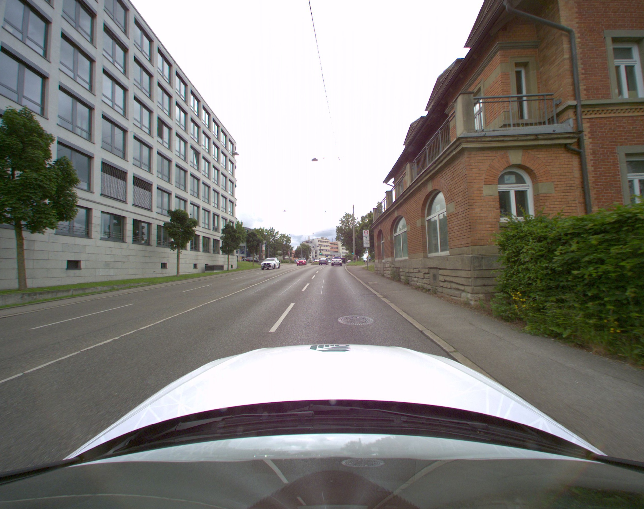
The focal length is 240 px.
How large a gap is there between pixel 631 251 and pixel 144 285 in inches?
780

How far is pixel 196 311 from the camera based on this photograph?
6.99m

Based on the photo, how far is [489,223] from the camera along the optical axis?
6516mm

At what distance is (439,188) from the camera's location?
26.6 ft

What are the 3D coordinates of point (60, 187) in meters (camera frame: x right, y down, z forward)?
(-13.09, -3.20, 11.87)

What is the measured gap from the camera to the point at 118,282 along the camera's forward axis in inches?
624

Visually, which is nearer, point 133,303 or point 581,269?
point 581,269

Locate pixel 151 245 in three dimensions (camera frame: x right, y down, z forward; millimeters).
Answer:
(-15690, -650, 21565)

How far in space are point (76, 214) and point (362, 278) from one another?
15.7 m

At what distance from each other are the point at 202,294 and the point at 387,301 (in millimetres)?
8003

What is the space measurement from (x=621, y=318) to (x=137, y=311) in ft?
35.0

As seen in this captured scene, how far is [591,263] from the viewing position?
3.57 meters

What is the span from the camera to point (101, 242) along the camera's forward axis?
55.4 feet

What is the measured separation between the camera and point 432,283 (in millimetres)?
8798

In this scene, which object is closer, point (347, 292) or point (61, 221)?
point (347, 292)

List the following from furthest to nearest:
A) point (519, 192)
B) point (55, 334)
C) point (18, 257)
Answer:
point (18, 257) > point (519, 192) > point (55, 334)

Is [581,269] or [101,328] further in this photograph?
[101,328]

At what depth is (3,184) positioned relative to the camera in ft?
34.8

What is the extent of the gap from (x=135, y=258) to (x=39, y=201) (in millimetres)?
9991

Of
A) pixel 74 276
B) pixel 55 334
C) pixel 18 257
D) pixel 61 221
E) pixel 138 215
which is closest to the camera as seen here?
pixel 55 334

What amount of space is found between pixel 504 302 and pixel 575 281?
6.72 feet

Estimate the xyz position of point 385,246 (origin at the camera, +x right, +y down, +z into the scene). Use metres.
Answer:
(3.98, -0.46, 16.18)

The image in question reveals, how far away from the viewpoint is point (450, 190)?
24.4ft
